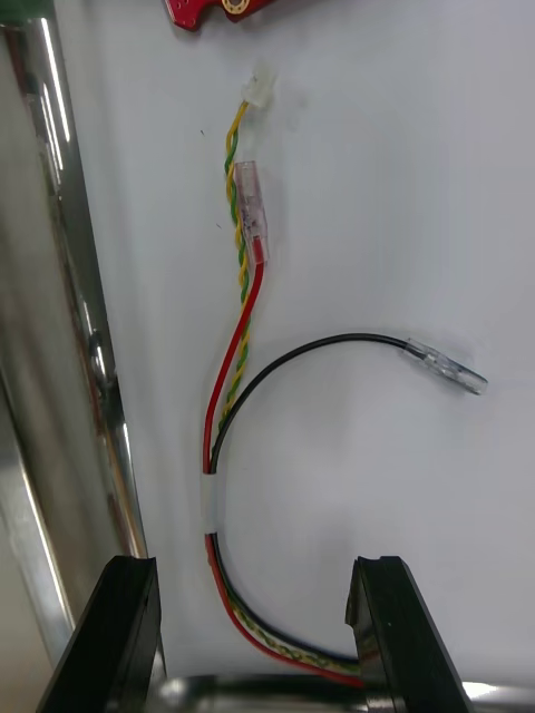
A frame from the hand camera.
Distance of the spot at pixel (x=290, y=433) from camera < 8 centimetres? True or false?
False.
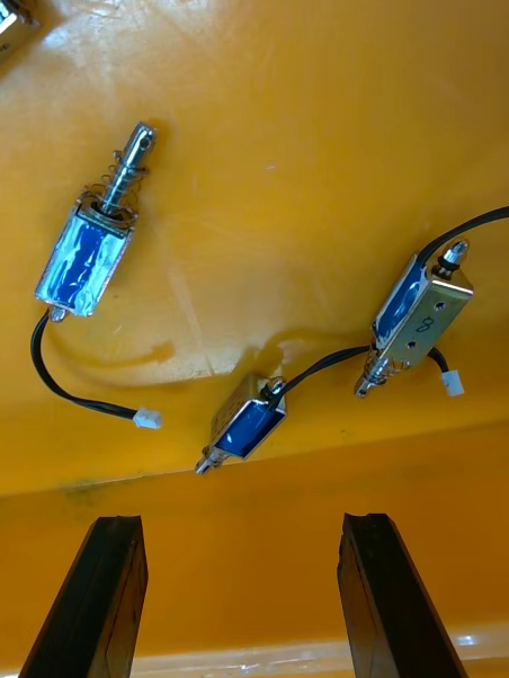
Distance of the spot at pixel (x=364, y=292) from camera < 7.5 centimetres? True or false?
False.
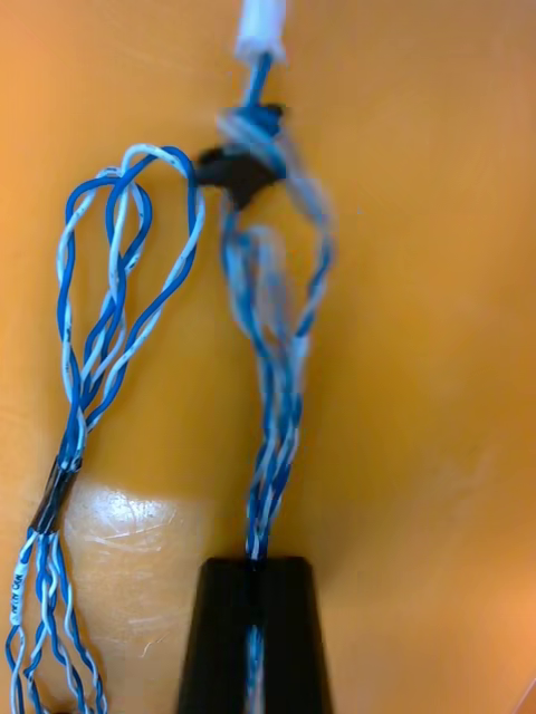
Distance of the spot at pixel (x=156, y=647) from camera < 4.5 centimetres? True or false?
False.
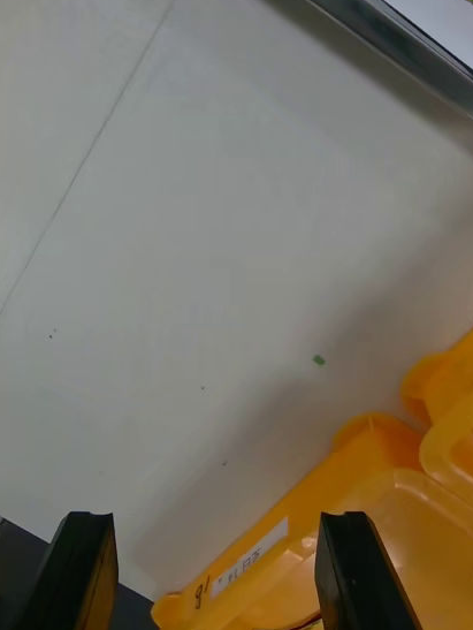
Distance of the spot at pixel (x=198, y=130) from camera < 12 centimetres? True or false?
False.
